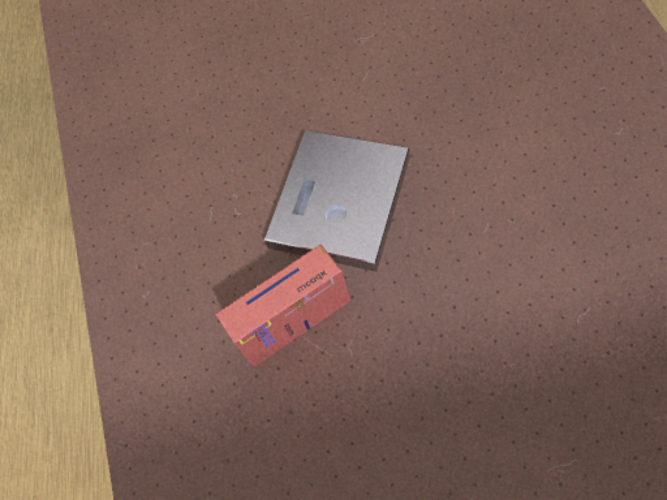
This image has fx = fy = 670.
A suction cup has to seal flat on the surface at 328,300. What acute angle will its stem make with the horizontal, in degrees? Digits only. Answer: 0
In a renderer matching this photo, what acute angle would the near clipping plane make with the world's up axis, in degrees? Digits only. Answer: 63
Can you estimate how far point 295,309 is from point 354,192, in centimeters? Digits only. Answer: 8
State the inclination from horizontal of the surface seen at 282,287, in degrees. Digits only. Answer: 0
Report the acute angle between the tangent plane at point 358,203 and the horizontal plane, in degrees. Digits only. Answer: 0
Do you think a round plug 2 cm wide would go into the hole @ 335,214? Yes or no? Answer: No
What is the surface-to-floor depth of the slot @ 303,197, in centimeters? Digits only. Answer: 1
